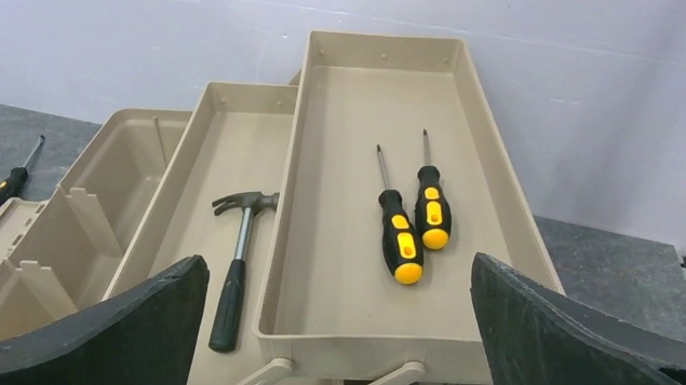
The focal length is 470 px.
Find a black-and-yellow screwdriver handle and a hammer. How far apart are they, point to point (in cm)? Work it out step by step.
Black-and-yellow screwdriver handle: pixel (403, 252), depth ≈ 29.9 cm
Hammer: pixel (251, 202), depth ≈ 43.5 cm
Gap across the image ≈ 12.9 cm
Depth gap = 43.5 - 29.9 = 13.6 cm
Total distance = √(gap across the image² + depth gap²) = √(12.9² + 13.6²) = 18.7 cm
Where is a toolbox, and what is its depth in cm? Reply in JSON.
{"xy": [136, 183], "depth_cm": 63.8}
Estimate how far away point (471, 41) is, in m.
0.527
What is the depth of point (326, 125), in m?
0.442
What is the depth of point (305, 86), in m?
0.429
